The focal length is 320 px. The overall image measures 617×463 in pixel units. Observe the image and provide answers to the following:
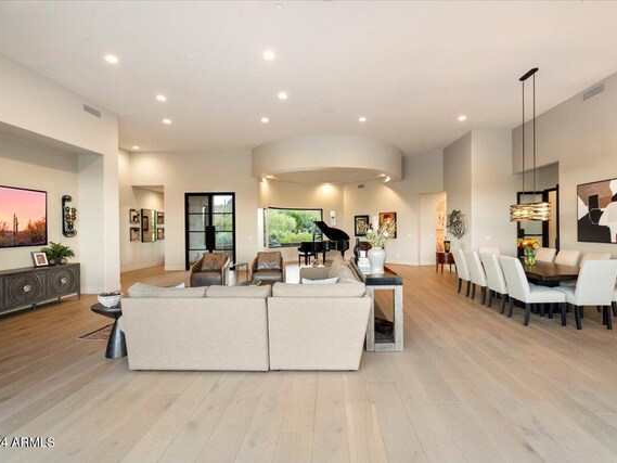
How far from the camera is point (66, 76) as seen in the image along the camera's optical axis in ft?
18.0

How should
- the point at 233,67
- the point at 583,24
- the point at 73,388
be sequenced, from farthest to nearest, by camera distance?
1. the point at 233,67
2. the point at 583,24
3. the point at 73,388

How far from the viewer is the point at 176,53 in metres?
4.68

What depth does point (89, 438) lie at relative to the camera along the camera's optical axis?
223 centimetres

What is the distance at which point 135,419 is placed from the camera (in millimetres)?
2445

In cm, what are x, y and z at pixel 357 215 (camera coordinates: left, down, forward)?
(-204, -67, 1314)

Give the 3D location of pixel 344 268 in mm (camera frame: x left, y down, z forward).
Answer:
(-470, 475, 4119)

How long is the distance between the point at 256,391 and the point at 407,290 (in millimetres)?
5157

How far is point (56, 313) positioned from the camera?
18.4 ft

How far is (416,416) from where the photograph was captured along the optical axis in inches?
92.6

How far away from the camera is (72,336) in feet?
14.5

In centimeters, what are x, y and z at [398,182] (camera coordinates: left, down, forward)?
(-334, -180, 1167)

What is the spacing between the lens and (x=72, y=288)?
21.1ft

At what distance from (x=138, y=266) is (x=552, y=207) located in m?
12.7

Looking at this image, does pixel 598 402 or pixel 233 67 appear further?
pixel 233 67

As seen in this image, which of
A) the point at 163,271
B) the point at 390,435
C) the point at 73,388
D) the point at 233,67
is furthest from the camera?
the point at 163,271

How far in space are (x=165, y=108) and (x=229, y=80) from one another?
2.13 metres

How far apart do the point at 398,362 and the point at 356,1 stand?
3946 mm

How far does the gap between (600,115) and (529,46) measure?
2.57 meters

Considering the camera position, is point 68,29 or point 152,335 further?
point 68,29

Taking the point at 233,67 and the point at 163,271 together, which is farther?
the point at 163,271

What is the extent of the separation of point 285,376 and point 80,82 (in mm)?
6002

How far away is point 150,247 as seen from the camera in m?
11.7
